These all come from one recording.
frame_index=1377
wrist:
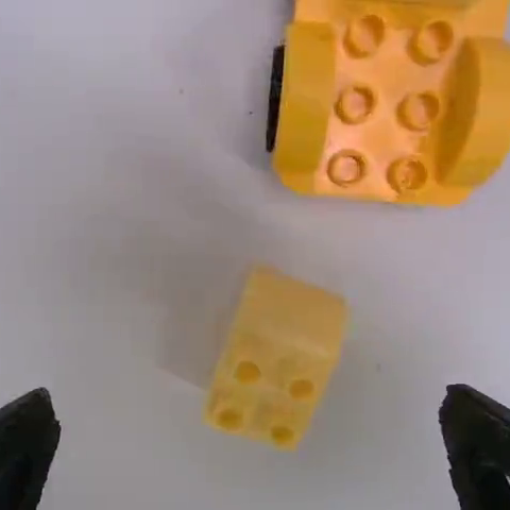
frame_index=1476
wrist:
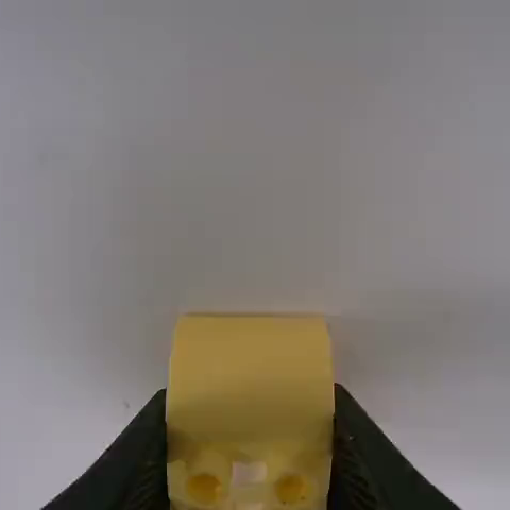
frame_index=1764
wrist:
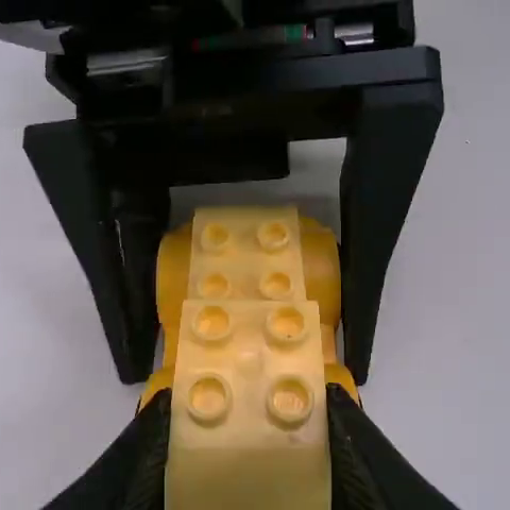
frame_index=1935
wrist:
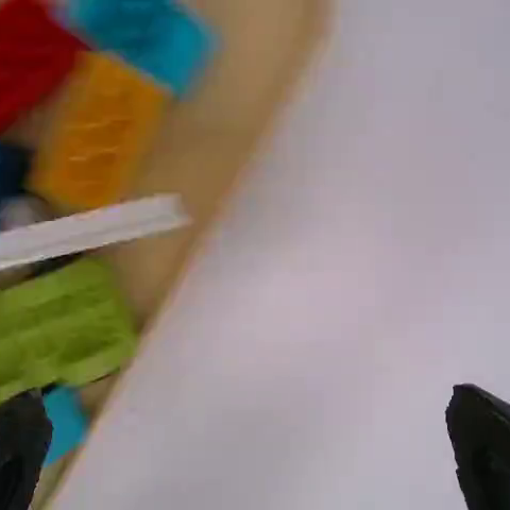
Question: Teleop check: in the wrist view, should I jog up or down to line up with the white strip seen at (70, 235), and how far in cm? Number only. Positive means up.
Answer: 0.5

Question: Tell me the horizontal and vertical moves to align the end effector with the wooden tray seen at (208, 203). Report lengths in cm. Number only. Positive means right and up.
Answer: -2.0, 0.6

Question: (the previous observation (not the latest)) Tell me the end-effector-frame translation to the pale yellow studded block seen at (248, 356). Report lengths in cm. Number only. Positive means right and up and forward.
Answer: -0.1, 1.3, 0.2

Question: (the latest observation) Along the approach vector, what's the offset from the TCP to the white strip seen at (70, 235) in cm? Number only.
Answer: 9.1

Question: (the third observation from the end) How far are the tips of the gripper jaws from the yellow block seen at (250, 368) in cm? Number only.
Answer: 2.0

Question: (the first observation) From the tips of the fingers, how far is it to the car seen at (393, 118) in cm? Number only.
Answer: 8.0

